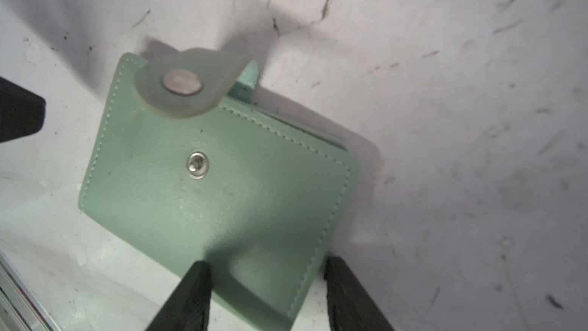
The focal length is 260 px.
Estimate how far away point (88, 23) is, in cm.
12.8
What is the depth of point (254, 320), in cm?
9.4
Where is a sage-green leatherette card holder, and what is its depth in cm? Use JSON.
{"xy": [253, 217], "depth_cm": 9.1}
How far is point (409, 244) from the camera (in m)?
0.09
